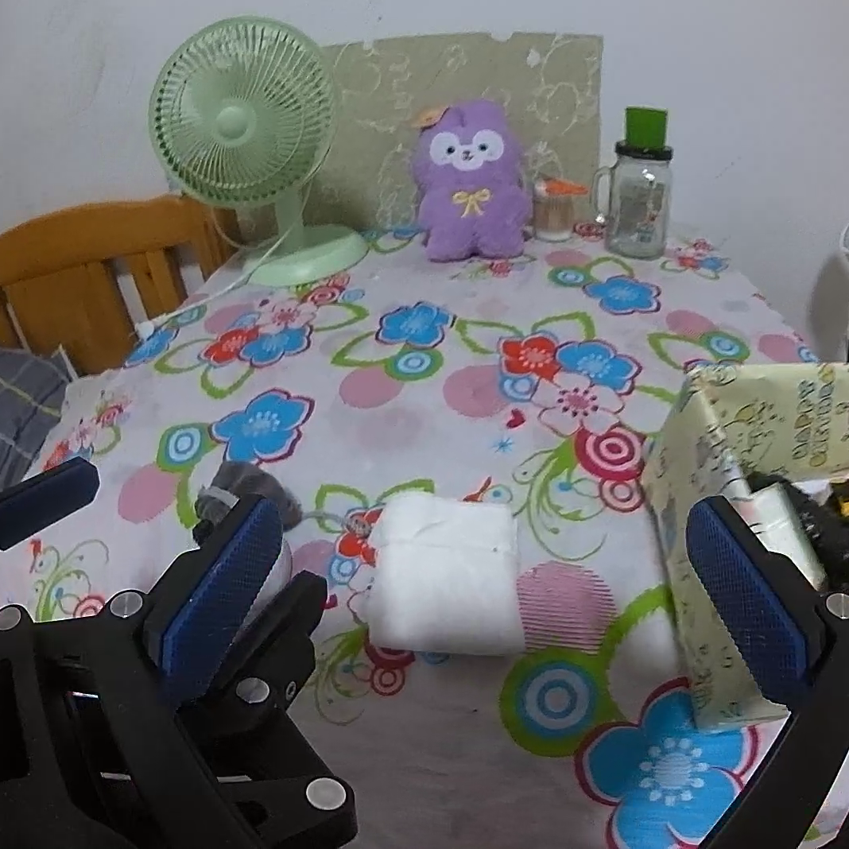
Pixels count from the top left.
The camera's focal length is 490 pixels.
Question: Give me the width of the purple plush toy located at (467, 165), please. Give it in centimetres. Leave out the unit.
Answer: 12.9

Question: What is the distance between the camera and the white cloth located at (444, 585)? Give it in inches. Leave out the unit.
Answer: 8.3

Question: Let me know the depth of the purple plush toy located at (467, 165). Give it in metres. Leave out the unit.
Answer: 0.552

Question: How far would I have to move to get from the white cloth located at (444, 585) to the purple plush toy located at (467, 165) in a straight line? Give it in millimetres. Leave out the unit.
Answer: 479

